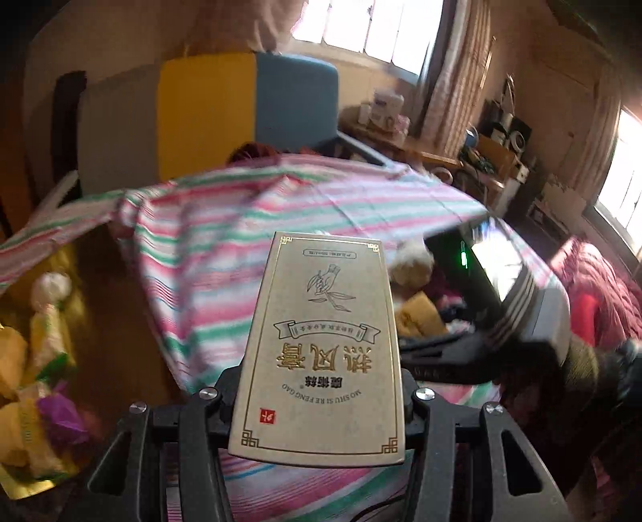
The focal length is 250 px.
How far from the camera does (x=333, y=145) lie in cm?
98.3

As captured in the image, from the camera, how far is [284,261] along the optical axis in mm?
106

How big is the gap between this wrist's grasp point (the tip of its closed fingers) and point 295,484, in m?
0.12

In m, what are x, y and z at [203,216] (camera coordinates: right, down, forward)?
(-0.177, -0.102, 0.353)

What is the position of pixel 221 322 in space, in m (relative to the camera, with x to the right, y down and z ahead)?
(-0.092, 0.041, 0.227)

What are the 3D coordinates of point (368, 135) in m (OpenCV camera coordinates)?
(0.257, -0.703, 1.029)

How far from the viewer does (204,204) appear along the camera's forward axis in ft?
1.24

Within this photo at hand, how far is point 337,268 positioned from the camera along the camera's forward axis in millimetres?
104

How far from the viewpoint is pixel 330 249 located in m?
0.11

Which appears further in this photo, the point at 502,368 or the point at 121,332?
the point at 121,332

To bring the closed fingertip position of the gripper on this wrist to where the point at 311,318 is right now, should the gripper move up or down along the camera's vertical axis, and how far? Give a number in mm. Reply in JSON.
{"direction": "up", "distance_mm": 21}

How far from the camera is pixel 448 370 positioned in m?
0.14

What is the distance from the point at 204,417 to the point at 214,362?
0.14 meters

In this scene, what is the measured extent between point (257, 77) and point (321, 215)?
76.5 centimetres

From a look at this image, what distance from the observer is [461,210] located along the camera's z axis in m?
0.58

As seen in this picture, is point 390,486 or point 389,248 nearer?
point 390,486

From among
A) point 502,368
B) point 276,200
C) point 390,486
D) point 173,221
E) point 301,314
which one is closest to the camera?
point 301,314

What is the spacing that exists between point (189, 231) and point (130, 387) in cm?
23.6

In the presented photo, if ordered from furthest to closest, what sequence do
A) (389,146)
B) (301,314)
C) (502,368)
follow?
(389,146), (502,368), (301,314)

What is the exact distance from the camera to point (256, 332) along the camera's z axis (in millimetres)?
85

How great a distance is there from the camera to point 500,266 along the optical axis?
12.4 centimetres

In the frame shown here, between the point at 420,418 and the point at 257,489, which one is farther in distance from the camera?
the point at 257,489

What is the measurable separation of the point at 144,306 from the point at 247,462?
18.7 centimetres

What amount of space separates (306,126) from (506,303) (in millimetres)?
1028

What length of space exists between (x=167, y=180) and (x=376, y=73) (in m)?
1.31

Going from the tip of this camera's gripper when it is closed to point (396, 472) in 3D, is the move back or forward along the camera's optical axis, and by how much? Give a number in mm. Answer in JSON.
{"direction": "forward", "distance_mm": 20}

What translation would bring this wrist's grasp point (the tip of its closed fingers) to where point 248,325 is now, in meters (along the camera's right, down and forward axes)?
(-0.066, 0.008, 0.103)
